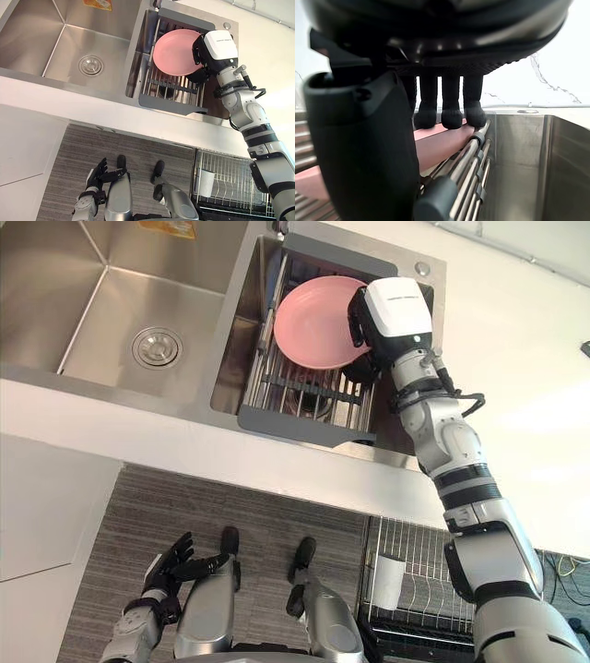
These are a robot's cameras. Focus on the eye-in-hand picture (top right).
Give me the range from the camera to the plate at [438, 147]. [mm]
108
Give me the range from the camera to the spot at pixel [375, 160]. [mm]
47
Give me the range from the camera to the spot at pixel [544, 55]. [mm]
302
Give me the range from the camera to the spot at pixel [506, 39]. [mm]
50
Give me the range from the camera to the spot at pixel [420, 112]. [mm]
136
